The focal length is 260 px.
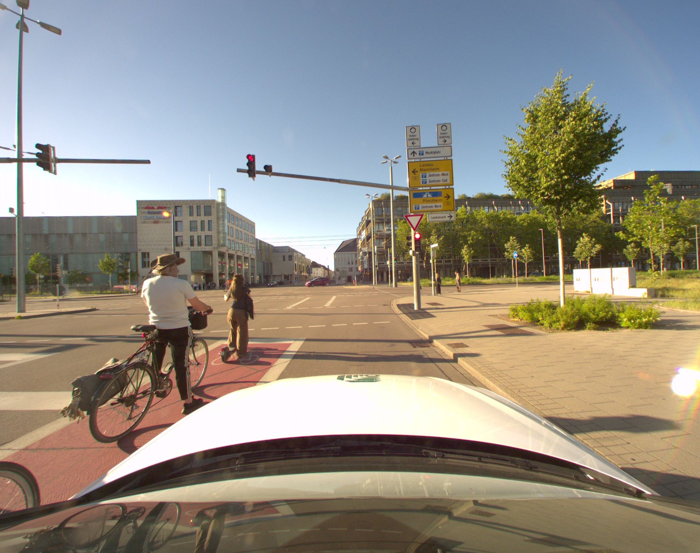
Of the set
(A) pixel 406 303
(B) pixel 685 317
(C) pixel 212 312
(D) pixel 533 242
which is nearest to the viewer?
(C) pixel 212 312

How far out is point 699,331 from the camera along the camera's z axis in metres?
5.29

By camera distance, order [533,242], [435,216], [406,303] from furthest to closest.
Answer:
[533,242] > [406,303] > [435,216]

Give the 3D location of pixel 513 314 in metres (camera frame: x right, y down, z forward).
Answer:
(4.86, 1.21, 8.03)

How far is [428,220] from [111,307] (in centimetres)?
1835

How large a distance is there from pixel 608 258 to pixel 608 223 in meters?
15.0

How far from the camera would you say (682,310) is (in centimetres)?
761

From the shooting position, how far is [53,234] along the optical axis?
5879 cm

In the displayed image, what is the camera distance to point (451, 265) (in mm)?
67466

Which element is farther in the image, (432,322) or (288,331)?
(432,322)

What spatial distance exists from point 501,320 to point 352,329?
4.36 meters

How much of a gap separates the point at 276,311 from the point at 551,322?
9916 millimetres

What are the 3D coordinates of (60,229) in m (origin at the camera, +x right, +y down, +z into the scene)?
(-66.34, -10.18, 58.97)

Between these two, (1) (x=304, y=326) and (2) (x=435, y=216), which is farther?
(2) (x=435, y=216)

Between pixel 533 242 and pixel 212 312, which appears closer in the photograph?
pixel 212 312

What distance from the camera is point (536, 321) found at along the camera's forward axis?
6890 mm

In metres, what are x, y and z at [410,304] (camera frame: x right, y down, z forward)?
(2.77, 1.47, 13.11)

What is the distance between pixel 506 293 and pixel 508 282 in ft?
51.6

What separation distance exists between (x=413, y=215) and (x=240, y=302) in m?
8.34

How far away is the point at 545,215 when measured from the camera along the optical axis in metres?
7.45

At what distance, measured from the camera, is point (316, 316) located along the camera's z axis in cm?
1006

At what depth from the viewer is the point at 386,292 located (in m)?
22.9

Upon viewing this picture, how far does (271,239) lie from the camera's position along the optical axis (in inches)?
1339
